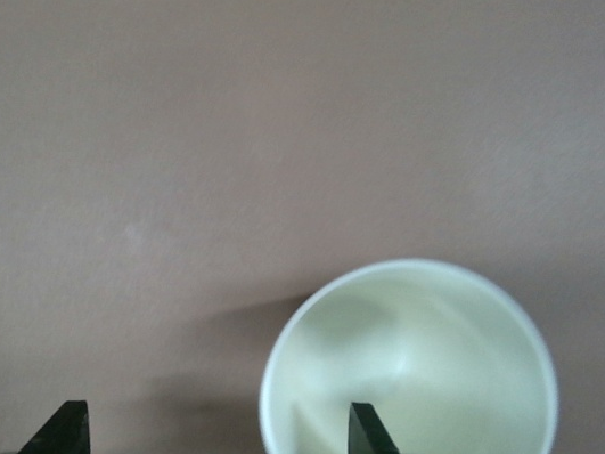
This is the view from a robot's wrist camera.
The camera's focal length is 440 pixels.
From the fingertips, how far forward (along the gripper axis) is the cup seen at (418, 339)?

Roughly 0.028 m.

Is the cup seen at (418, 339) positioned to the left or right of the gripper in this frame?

Right.

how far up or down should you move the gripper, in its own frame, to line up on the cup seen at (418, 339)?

Up 0.025 m.

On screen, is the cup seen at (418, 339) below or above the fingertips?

Above.

